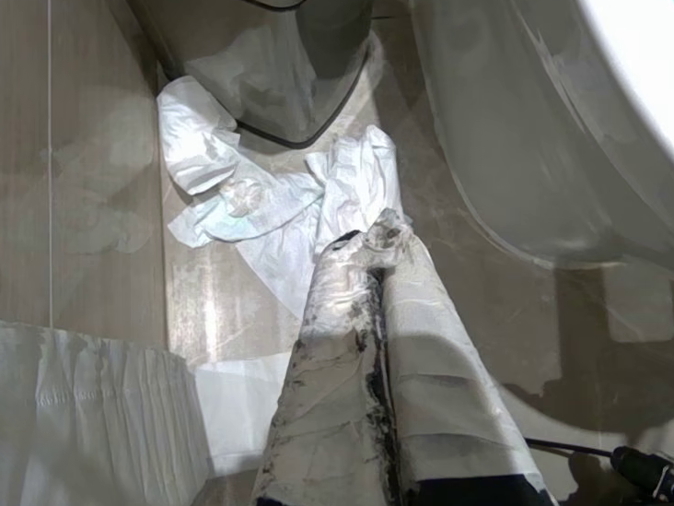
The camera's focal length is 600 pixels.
[request] please estimate depth for point <337, 176>
I need it in cm. Write numbers in words.
[reply] sixty-eight centimetres
[request] Find the distance between point <354, 132> and the camera. I need it in cm. Write numbers in words.
[reply] seventy-four centimetres
[request] Tell me how far into the scene point <400, 74> sits, measured from the camera. I need it in cm. Write numbers in words.
[reply] seventy-five centimetres
[request] Tell me which of point <71, 293> and point <666, 429> is more distant from the lens.
[reply] point <666, 429>
